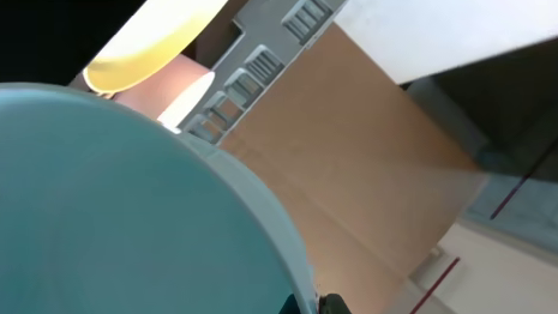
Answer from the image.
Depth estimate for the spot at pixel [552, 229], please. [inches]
64.7 inches
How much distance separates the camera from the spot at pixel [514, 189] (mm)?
1907 millimetres
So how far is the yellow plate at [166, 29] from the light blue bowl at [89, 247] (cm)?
24.5 centimetres
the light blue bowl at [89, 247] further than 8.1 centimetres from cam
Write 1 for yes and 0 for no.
1
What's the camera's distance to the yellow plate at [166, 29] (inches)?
13.2 inches
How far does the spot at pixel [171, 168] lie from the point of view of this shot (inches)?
4.7 inches
